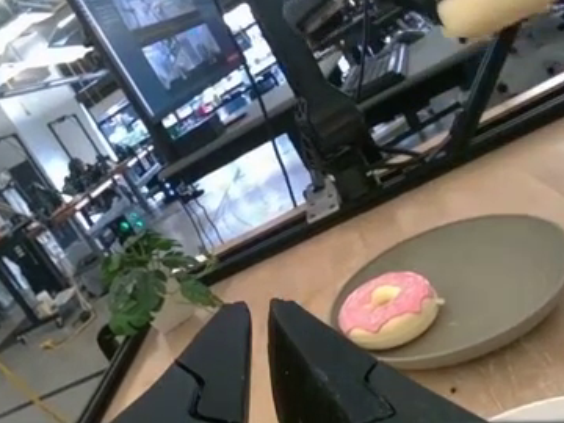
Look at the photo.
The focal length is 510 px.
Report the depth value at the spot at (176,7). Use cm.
About 136.6 cm from the camera.

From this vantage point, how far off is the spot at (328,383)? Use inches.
Its depth is about 2.8 in.

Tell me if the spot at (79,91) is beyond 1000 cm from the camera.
No.

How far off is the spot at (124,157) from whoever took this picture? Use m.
4.256 m, roughly.

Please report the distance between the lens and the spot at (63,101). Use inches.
It's roughly 169.3 in from the lens.

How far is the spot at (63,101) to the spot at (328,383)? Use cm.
476.5 cm

